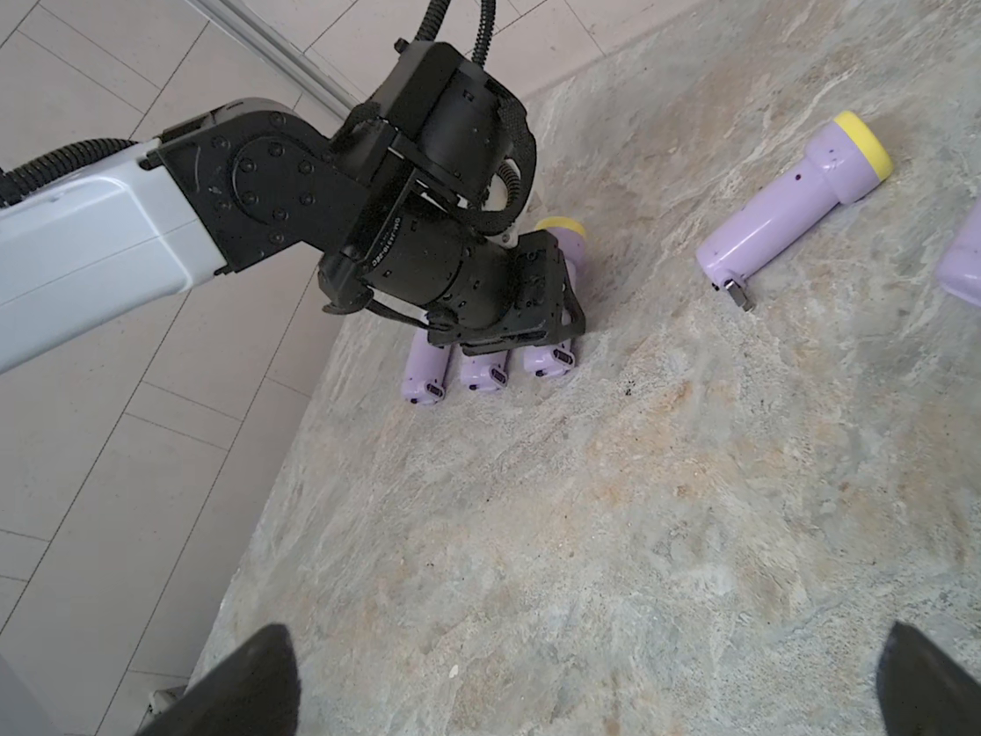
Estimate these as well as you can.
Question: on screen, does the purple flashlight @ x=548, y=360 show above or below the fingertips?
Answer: above

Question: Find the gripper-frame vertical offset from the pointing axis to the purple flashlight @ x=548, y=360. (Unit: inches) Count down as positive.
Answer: 5.6

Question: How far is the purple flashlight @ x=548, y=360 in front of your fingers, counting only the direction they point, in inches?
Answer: 12.7

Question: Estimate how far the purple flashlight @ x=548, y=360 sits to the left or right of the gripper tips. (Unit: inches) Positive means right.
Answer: -1.0

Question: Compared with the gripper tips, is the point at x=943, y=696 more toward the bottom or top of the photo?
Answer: bottom

